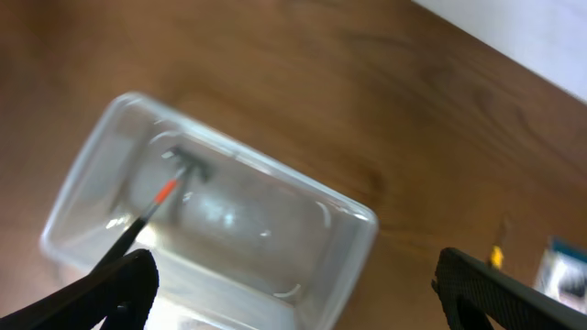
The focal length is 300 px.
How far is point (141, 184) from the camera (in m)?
0.405
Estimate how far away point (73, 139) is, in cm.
39.6
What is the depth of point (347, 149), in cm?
44.0
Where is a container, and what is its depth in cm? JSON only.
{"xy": [341, 257], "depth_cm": 43.5}
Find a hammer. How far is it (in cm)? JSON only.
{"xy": [167, 191], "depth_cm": 40.9}
